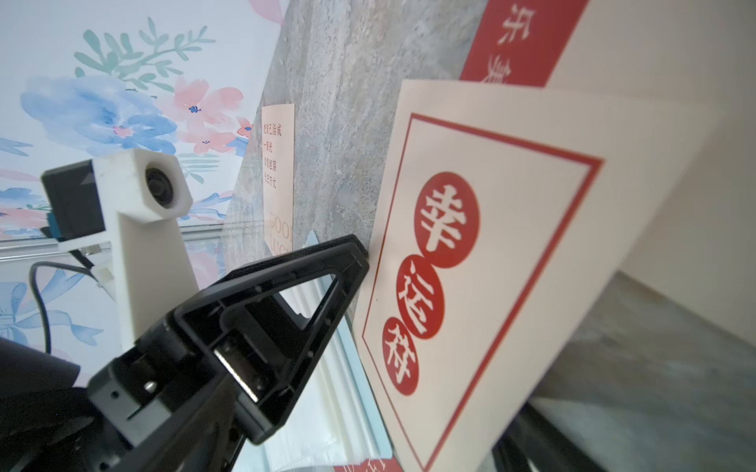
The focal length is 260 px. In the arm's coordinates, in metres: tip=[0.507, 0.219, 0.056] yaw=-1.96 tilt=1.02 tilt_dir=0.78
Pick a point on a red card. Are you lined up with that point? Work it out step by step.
Red card: at (523, 30)
Where the gripper would land if it went straight down: (429, 356)
Offset right in the picture ≈ 0.029 m
Offset up in the picture ≈ 0.109 m
Picture right, in the arm's axes = (cos(yaw), sin(yaw)) = (cos(-1.96), sin(-1.96)) = (-0.379, -0.925)
Picture up, in the arm's axes = (-sin(yaw), cos(yaw)) = (0.925, -0.379)
Move = offset right × picture right + offset up × picture up = 0.029 × (-0.379, -0.925) + 0.109 × (0.925, -0.379) = (0.090, -0.068) m
New position = tip + move = (0.507, 0.219) + (0.090, -0.068) = (0.597, 0.151) m
Length of the move = √(0.090² + (-0.068)²) = 0.113 m
Lined up (within 0.02 m)? 0.113 ≥ 0.02, so no
